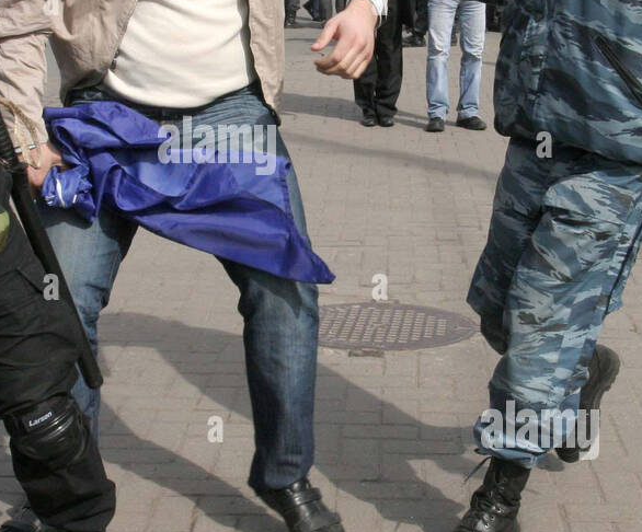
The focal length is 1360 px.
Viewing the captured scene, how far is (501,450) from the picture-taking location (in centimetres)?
337

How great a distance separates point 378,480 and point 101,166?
1324 mm

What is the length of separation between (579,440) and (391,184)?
4.50 meters

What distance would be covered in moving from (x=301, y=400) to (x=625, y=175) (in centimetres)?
95

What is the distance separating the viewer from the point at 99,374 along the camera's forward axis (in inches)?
125

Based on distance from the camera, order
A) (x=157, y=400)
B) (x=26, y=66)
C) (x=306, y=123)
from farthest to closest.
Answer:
(x=306, y=123), (x=157, y=400), (x=26, y=66)

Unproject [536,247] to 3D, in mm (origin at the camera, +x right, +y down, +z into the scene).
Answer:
(510, -44, 3295)

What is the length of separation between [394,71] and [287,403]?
24.1 ft

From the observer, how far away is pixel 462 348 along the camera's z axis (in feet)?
17.0

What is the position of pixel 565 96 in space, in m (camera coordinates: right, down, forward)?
(0.57, -0.39, 3.20)

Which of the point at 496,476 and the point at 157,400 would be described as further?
the point at 157,400

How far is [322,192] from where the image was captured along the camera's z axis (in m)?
8.11

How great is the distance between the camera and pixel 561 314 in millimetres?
3293

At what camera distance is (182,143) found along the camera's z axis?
130 inches

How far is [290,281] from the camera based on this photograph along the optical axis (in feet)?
10.9

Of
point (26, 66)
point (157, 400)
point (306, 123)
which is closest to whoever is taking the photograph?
point (26, 66)

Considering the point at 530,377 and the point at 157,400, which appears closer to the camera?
the point at 530,377

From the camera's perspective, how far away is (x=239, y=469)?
160 inches

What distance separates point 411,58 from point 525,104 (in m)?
13.0

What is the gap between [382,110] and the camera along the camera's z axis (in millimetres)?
10629

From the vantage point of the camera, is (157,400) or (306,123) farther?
(306,123)

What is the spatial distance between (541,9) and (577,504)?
4.62 feet

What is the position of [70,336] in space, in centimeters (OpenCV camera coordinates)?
(-55, 16, 298)
